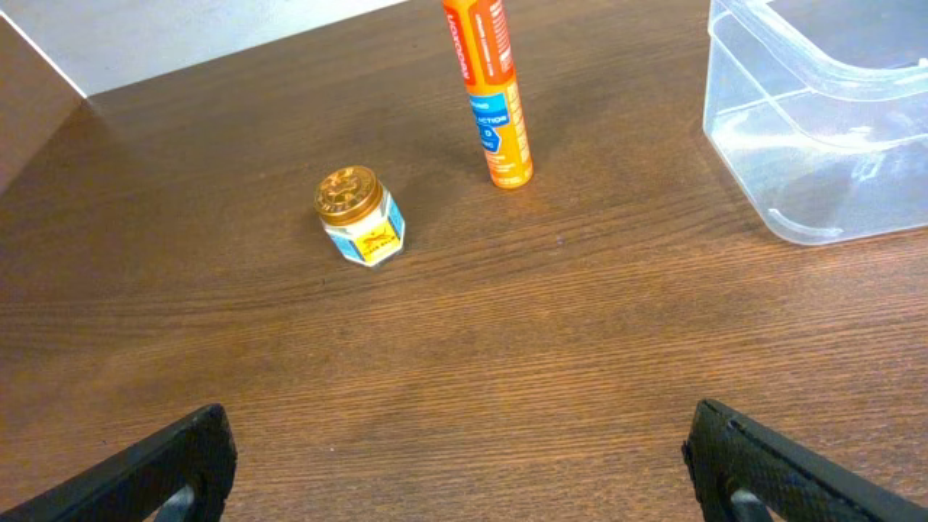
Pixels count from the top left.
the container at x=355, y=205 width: 4.2 cm
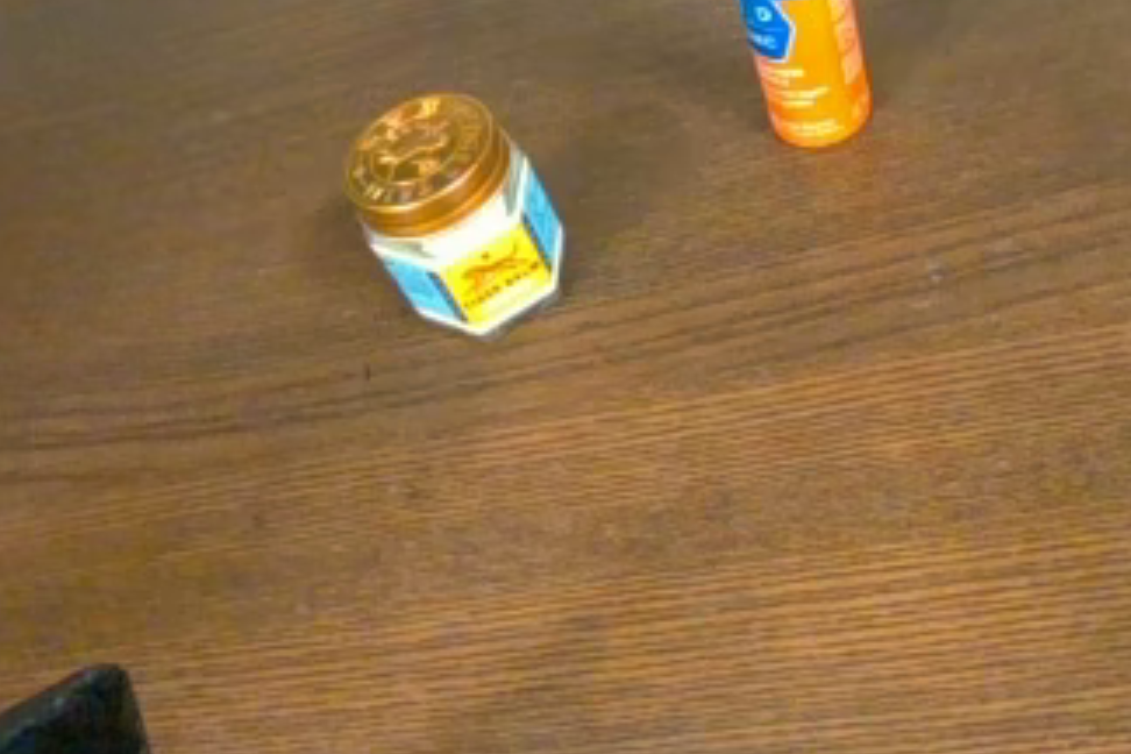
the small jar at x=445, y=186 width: 4.1 cm
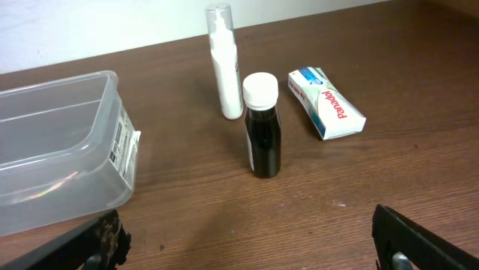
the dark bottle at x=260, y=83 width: 3.1 cm
